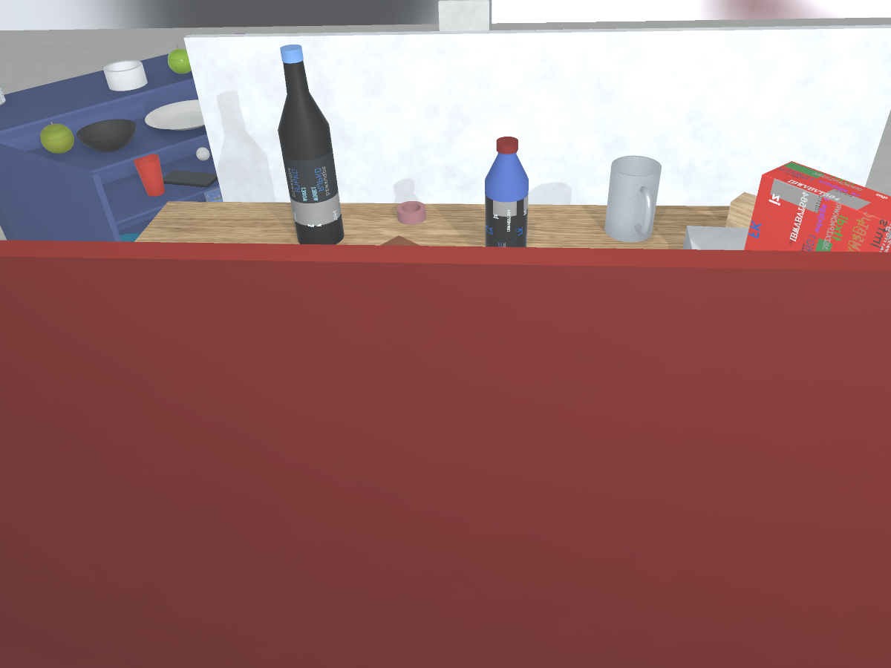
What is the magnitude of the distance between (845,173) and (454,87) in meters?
0.783

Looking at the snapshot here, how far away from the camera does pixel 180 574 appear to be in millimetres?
654

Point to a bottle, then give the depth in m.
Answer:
(506, 198), 1.032 m

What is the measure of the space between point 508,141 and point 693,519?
62.1 centimetres

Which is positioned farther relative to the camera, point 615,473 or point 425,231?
point 425,231

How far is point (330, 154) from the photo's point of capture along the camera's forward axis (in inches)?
43.68

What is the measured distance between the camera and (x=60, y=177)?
1.553 meters

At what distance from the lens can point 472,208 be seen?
126.7 centimetres

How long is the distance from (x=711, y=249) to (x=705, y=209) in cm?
20.7

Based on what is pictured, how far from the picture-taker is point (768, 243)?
2.992 feet

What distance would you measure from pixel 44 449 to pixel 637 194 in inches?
33.82

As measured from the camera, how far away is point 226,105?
1.479 m

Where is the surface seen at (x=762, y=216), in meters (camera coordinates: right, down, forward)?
(0.388, -0.144, 0.905)

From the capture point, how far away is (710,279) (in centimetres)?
42.3

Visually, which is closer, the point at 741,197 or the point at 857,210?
the point at 857,210

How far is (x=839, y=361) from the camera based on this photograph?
0.450 m

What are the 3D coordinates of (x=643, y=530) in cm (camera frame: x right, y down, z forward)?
(15.0, 14.9, 56.1)
